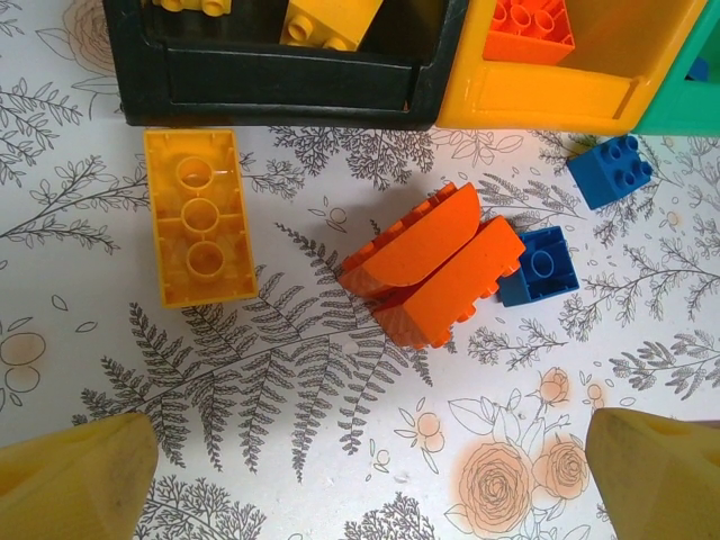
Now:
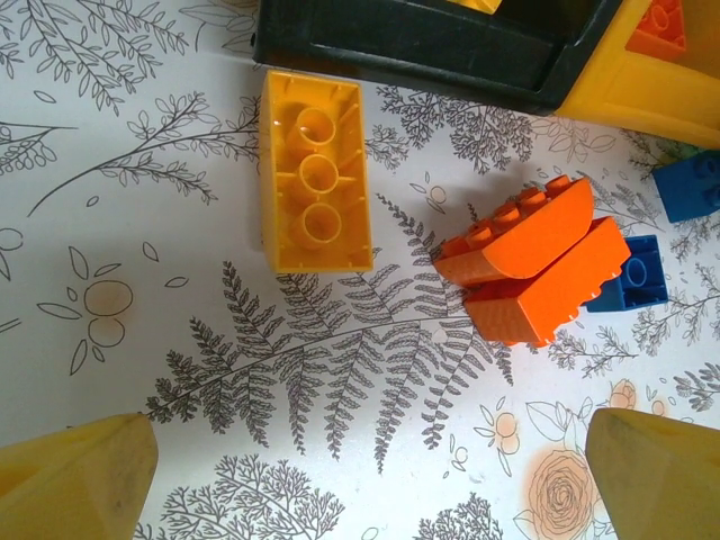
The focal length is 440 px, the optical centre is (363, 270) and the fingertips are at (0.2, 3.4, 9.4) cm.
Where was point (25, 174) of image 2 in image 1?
out of view
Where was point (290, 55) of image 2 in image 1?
[158, 115]
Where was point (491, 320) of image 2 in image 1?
[399, 326]
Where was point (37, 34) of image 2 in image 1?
out of view
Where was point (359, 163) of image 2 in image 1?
[238, 200]
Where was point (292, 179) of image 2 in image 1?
[177, 223]
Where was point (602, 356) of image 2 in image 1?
[527, 347]
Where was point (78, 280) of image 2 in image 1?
out of view
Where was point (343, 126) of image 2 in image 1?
[226, 168]
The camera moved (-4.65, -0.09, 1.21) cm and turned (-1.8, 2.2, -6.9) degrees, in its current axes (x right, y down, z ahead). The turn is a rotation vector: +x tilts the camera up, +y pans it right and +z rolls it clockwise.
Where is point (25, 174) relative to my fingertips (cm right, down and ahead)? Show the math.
Same point in image 1: out of view, so can't triangulate
Depth ≈ 12.6 cm
Right of the camera = (x − centre x) × depth / focal length = (25 − 363) × 12.6 / 440 = -9.7 cm
Down from the camera = (y − centre y) × depth / focal length = (174 − 270) × 12.6 / 440 = -2.7 cm
From the fingertips = (right, down, depth) − fingertips = (-9.7, -2.7, 12.6) − (0.2, 3.4, 9.4) = (-9.9, -6.1, 3.2) cm
Between the fingers? no
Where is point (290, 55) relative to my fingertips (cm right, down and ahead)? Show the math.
Same point in image 1: (158, 115)
Lens distortion: small
With the camera's turn undone = (158, 115) rotated by (1.8, -2.2, 6.9) degrees = (156, 71)
Disparity in x = 156 − 290 = -134 px
Pixels from centre = 156 − 363 = -207 px
Depth = (focal length × move right − pixels from centre × move ahead) / disparity = (440 × (-4.65) − (-207) × 1.21) / (-134) = (-2046 − (-250.47)) / (-134) = -1795.53 / (-134) = 13.4 cm
Right of the camera = (x − centre x) × depth / focal length = (290 − 363) × 13.4 / 440 = -2.2 cm
Down from the camera = (y − centre y) × depth / focal length = (55 − 270) × 13.4 / 440 = -6.5 cm
From the fingertips = (right, down, depth) − fingertips = (-2.2, -6.5, 13.4) − (0.2, 3.4, 9.4) = (-2.4, -9.9, 4.0) cm
Between the fingers? no
